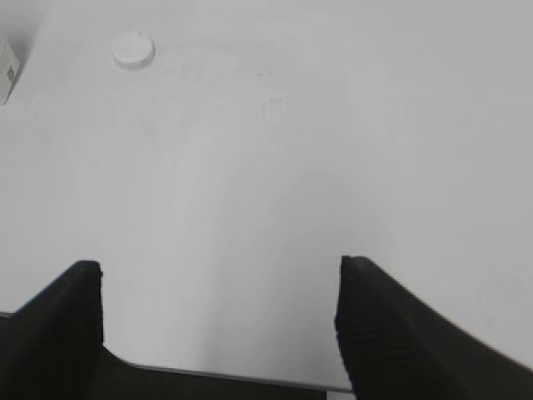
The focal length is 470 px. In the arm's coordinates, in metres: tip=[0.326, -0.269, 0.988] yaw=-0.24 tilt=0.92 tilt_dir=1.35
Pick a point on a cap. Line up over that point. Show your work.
Cap: at (132, 47)
Spot straight below the gripper: (225, 391)
Gap right in the picture ≈ -0.085 m
Gap up in the picture ≈ 0.307 m
Picture right, in the arm's axes = (cos(yaw), sin(yaw)) = (cos(-0.24), sin(-0.24)) = (0.971, -0.238)
Picture up, in the arm's axes = (-sin(yaw), cos(yaw)) = (0.238, 0.971)
Move = gap right · picture right + gap up · picture up = -0.085 · (0.971, -0.238) + 0.307 · (0.238, 0.971) = (-0.009, 0.318) m
New position = tip + move = (0.326, -0.269) + (-0.009, 0.318) = (0.317, 0.049) m
Length of the move = √((-0.009)² + 0.318²) = 0.318 m
Lined up before moving (within 0.02 m)? 0.318 ≥ 0.02, so no
